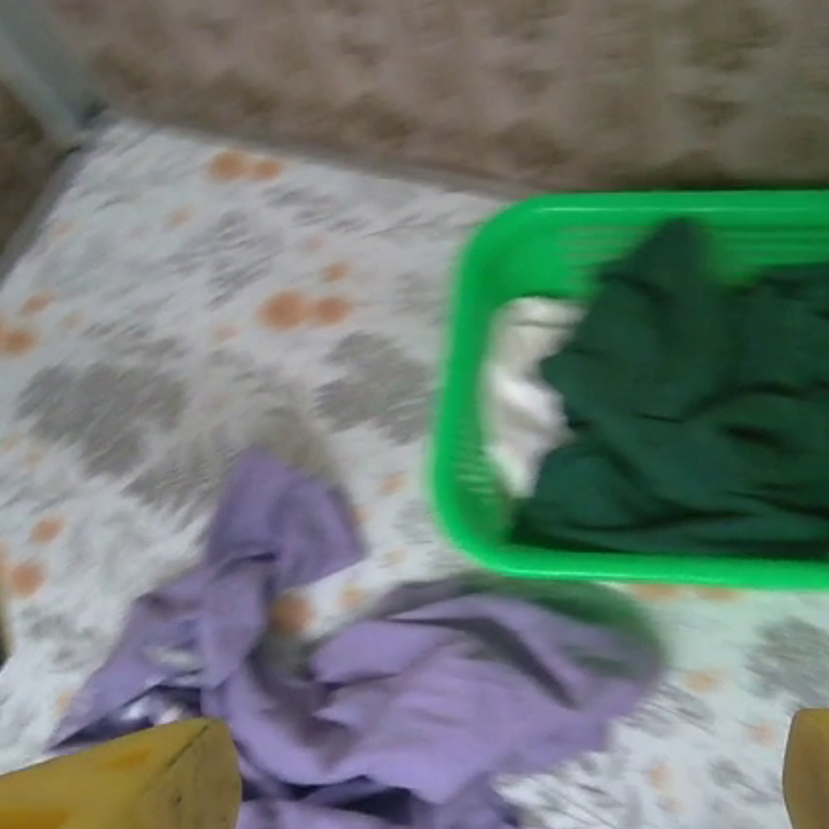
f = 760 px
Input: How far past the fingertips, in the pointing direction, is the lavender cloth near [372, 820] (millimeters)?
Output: 217 mm
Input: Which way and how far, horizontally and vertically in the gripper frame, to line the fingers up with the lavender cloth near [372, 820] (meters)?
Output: 0.069 m left, 0.276 m down
